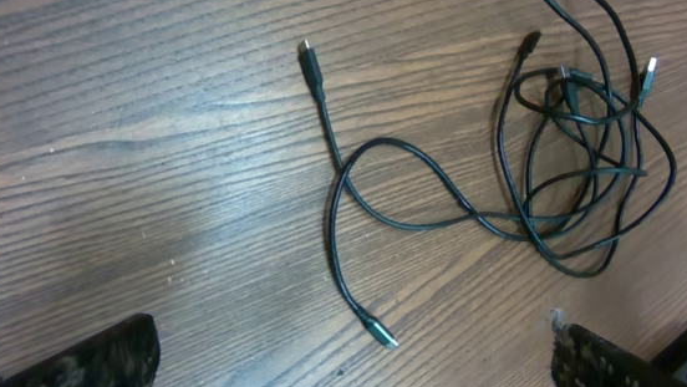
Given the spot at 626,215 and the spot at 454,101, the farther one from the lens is the spot at 626,215.
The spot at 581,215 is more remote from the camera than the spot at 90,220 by 14 cm.
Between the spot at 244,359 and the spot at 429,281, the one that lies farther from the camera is the spot at 429,281.
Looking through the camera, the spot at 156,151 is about 24 cm away.
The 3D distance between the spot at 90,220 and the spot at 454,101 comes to 27 cm.
